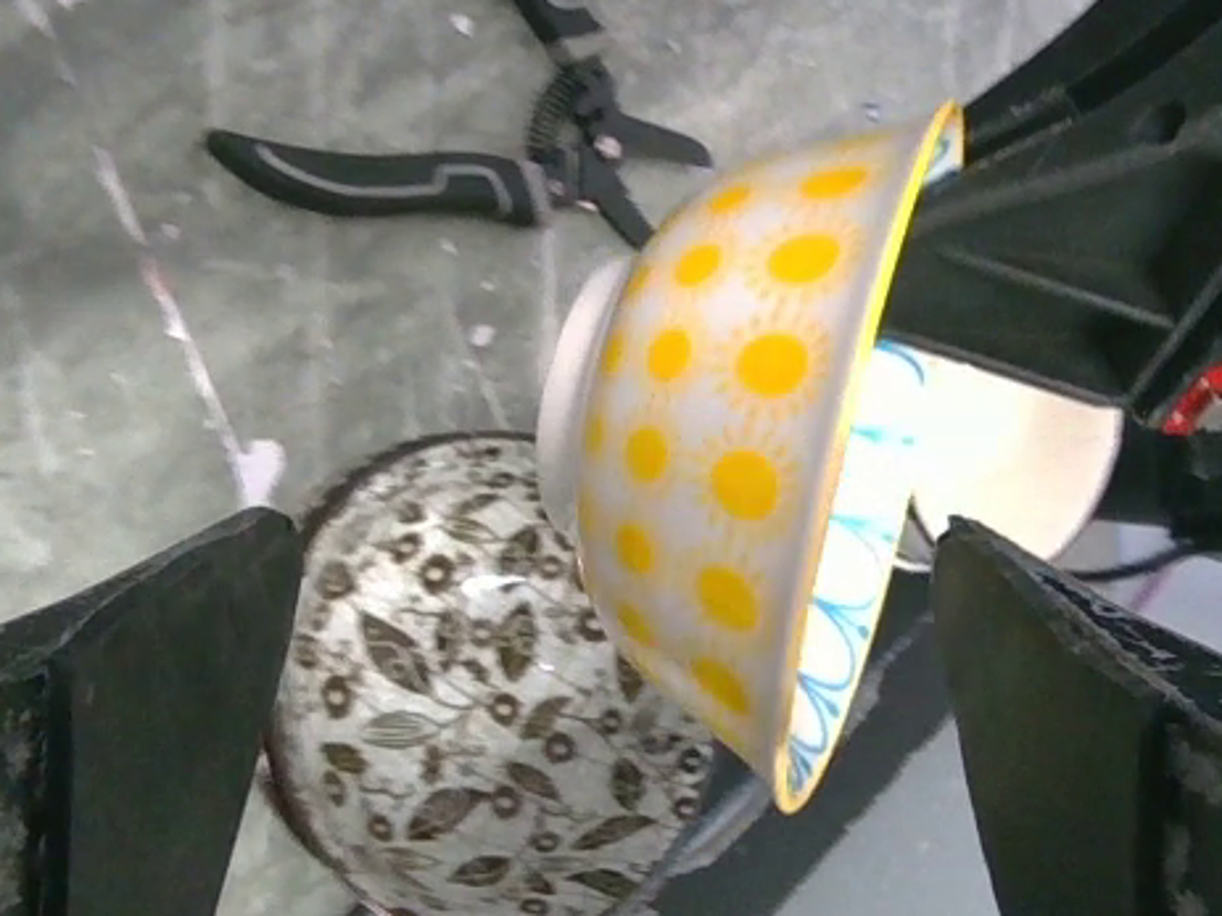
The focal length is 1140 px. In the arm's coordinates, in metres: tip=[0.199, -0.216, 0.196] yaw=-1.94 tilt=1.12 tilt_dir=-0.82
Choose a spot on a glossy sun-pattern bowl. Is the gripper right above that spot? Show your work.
Glossy sun-pattern bowl: pixel (727, 426)
Where the gripper would land: (141, 496)
Gap right in the picture ≈ 0.013 m
Gap up in the picture ≈ 0.015 m
Picture right, in the arm's axes = (cos(yaw), sin(yaw)) = (cos(-1.94), sin(-1.94)) = (-0.361, -0.933)
Picture up, in the arm's axes = (-sin(yaw), cos(yaw)) = (0.933, -0.361)
Move = gap right · picture right + gap up · picture up = 0.013 · (-0.361, -0.933) + 0.015 · (0.933, -0.361) = (0.009, -0.018) m
Target = tip + move = (0.199, -0.216) + (0.009, -0.018) = (0.208, -0.234) m
Length of the move = √(0.009² + (-0.018)²) = 0.02012 m
Lined up (within 0.02 m)? 0.02012 ≥ 0.02, so no
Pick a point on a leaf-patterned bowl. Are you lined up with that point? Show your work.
Leaf-patterned bowl: pixel (484, 756)
Where the gripper would land: (141, 496)
Gap right in the picture ≈ 0.077 m
Gap up in the picture ≈ -0.068 m
Picture right, in the arm's axes = (cos(yaw), sin(yaw)) = (cos(-1.94), sin(-1.94)) = (-0.361, -0.933)
Picture up, in the arm's axes = (-sin(yaw), cos(yaw)) = (0.933, -0.361)
Move = gap right · picture right + gap up · picture up = 0.077 · (-0.361, -0.933) + (-0.068) · (0.933, -0.361) = (-0.091, -0.047) m
Target = tip + move = (0.199, -0.216) + (-0.091, -0.047) = (0.108, -0.263) m
Length of the move = √((-0.091)² + (-0.047)²) = 0.102 m
Lined up (within 0.02 m)? 0.102 ≥ 0.02, so no
